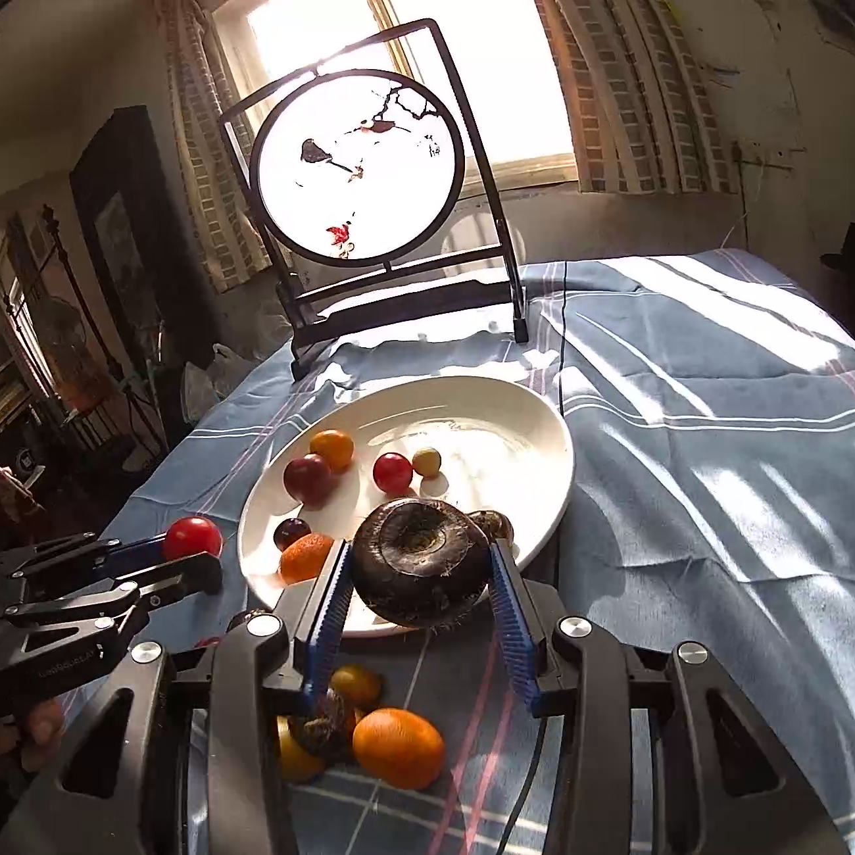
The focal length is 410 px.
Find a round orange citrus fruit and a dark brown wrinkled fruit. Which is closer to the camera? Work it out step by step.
Round orange citrus fruit: pixel (333, 446), depth ≈ 34.2 cm
Dark brown wrinkled fruit: pixel (420, 556), depth ≈ 11.5 cm
Depths: 11.5 < 34.2
Closer to the camera: dark brown wrinkled fruit
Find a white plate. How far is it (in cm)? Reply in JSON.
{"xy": [504, 446], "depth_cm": 31.1}
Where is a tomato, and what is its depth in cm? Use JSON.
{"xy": [194, 535], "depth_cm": 17.0}
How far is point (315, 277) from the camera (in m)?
1.341
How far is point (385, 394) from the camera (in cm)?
39.2
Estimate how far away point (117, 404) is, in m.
1.944
